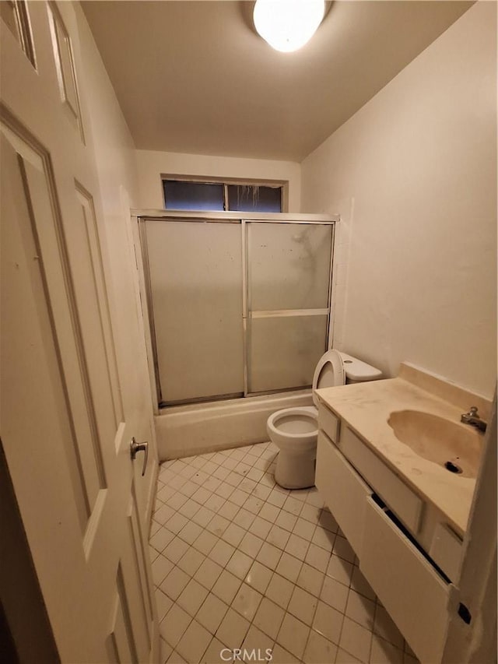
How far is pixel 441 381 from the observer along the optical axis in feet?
3.94

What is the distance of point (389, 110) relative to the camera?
1380 millimetres

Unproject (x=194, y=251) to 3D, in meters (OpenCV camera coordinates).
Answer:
(-0.39, -0.57, 1.83)

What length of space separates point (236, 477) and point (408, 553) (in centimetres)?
119

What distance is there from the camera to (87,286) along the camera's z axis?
0.56 metres

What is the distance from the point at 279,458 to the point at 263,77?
86.2 inches

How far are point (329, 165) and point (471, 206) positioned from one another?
3.99 feet

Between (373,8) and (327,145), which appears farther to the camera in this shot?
(327,145)

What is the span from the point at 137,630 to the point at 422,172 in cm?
205

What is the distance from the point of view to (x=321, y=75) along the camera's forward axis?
4.32 ft

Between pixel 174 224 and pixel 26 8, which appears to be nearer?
pixel 26 8

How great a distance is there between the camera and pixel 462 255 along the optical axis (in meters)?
1.09

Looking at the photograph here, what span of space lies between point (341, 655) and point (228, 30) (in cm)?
251

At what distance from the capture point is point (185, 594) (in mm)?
1153

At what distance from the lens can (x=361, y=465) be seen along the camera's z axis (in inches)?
39.6

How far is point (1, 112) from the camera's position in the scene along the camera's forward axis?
307 millimetres

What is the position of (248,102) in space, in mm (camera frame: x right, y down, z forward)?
(-2, -1363, 1515)

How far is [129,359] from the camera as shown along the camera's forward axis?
4.26ft

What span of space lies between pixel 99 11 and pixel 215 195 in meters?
1.47

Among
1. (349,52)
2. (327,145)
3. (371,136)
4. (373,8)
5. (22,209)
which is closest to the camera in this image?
(22,209)

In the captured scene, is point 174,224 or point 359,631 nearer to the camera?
point 359,631

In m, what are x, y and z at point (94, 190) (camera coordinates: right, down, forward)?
(-0.40, -0.37, 0.66)

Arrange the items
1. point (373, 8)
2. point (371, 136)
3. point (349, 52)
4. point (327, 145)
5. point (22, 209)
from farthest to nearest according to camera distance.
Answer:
1. point (327, 145)
2. point (371, 136)
3. point (349, 52)
4. point (373, 8)
5. point (22, 209)
